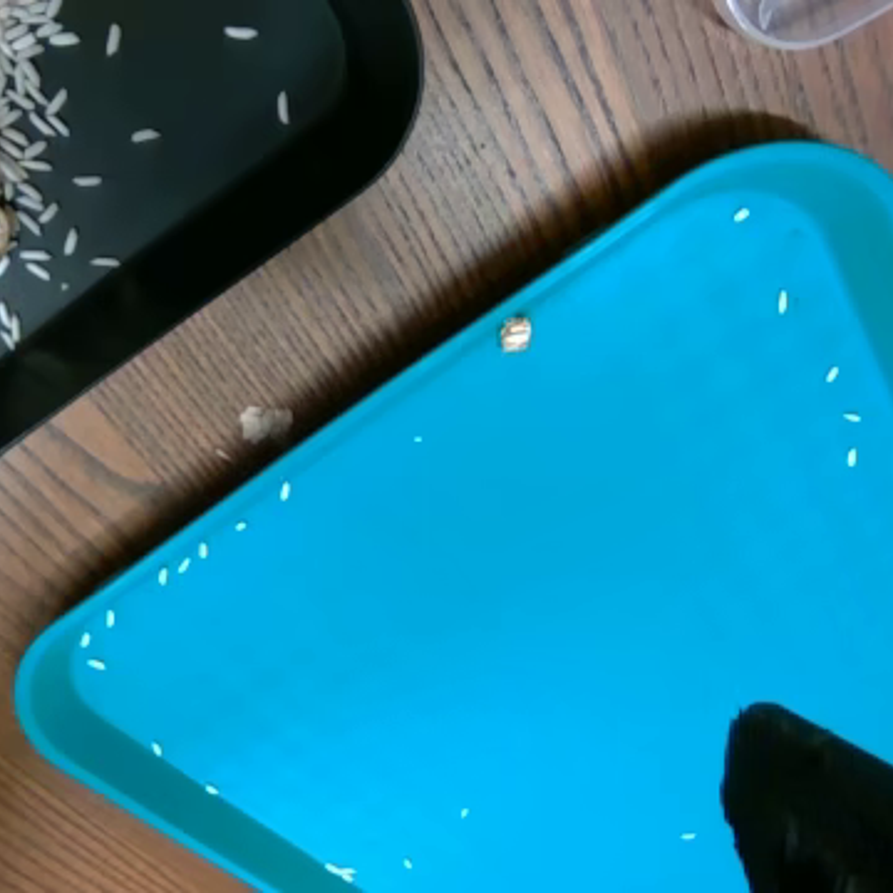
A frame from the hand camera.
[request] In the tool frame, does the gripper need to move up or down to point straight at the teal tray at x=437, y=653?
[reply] Down.
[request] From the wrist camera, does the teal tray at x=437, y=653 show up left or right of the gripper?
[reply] Right.
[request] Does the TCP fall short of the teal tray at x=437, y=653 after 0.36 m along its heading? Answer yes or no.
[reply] No.
